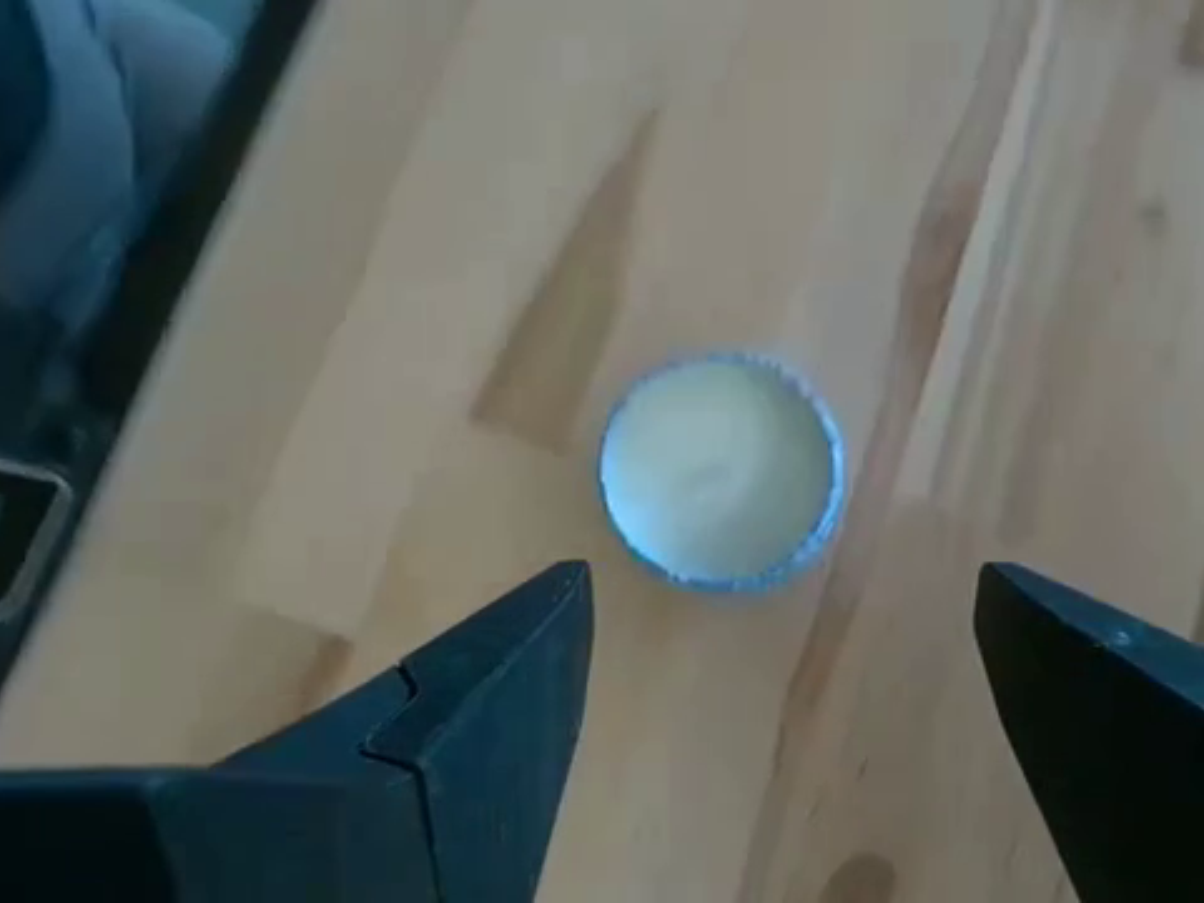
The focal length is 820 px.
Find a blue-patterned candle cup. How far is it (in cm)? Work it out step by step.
Location: (721, 462)
Opposite edges: (598, 471), (844, 471)
Size in the image = 844 - 598 = 246 px
Physical size ≈ 6.0 cm
Distance from the camera = focal length * physical size / size in the image = 820 * 6.0 / 246 = 20.0 cm
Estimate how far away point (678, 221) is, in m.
0.25
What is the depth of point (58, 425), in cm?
23.7
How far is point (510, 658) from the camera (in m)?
0.07
